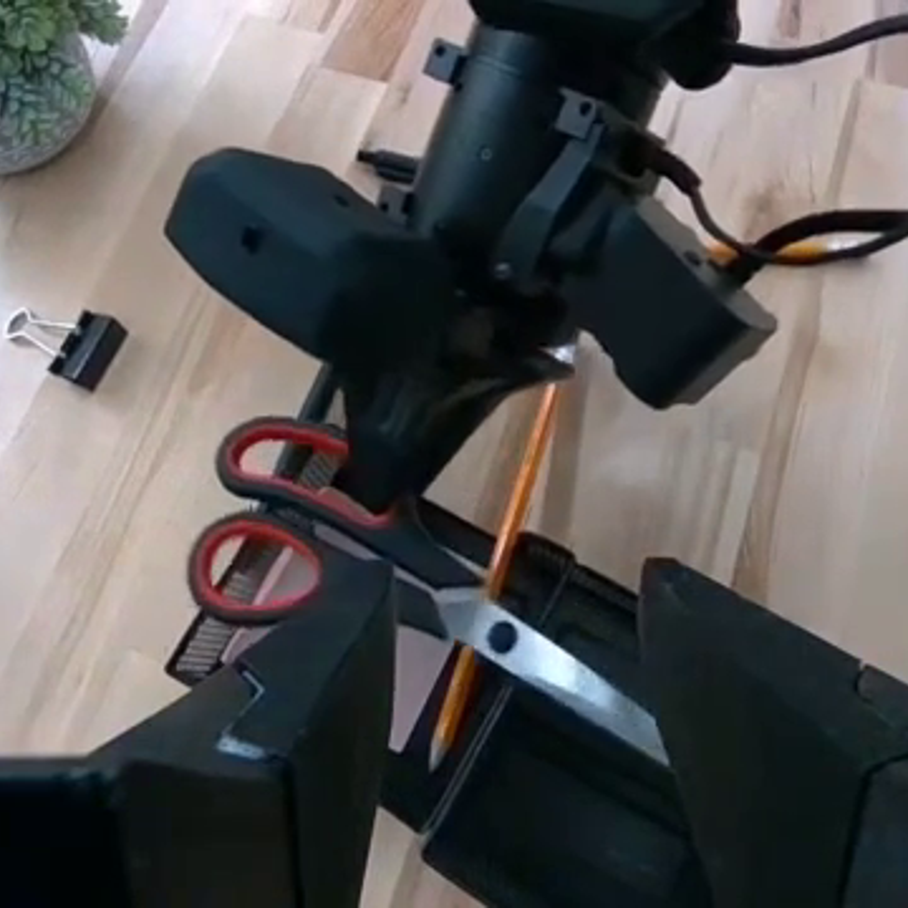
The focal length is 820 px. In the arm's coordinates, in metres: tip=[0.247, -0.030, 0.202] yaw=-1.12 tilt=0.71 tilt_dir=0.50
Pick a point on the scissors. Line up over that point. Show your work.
Scissors: pixel (445, 606)
Going straight down, the gripper lands at: (513, 705)
Gap right in the picture ≈ -0.023 m
Gap up in the picture ≈ 0.030 m
Picture right, in the arm's axes = (cos(yaw), sin(yaw)) = (cos(-1.12), sin(-1.12)) = (0.436, -0.900)
Picture up, in the arm's axes = (-sin(yaw), cos(yaw)) = (0.900, 0.436)
Move = gap right * picture right + gap up * picture up = -0.023 * (0.436, -0.900) + 0.030 * (0.900, 0.436) = (0.017, 0.034) m
New position = tip + move = (0.247, -0.030) + (0.017, 0.034) = (0.264, 0.004) m
Distance to move = sqrt(0.017^2 + 0.034^2) = 0.038 m
Lined up already (within 0.02 m)? 0.038 >= 0.02, so no
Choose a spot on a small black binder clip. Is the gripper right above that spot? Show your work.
Small black binder clip: pixel (92, 336)
Going straight down, the gripper lands at: (513, 705)
Gap right in the picture ≈ -0.182 m
Gap up in the picture ≈ 0.155 m
Picture right, in the arm's axes = (cos(yaw), sin(yaw)) = (cos(-1.12), sin(-1.12)) = (0.436, -0.900)
Picture up, in the arm's axes = (-sin(yaw), cos(yaw)) = (0.900, 0.436)
Move = gap right * picture right + gap up * picture up = -0.182 * (0.436, -0.900) + 0.155 * (0.900, 0.436) = (0.060, 0.231) m
New position = tip + move = (0.247, -0.030) + (0.060, 0.231) = (0.307, 0.201) m
Distance to move = sqrt(0.060^2 + 0.231^2) = 0.239 m
Lined up (within 0.02 m)? 0.239 >= 0.02, so no
